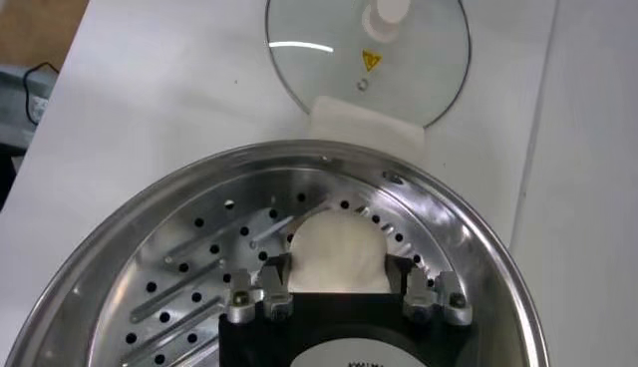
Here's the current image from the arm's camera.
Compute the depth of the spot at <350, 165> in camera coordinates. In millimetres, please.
approx. 215 mm
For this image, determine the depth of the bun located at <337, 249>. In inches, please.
approx. 9.0 in
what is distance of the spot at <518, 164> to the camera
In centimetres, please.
approx. 46.3 cm
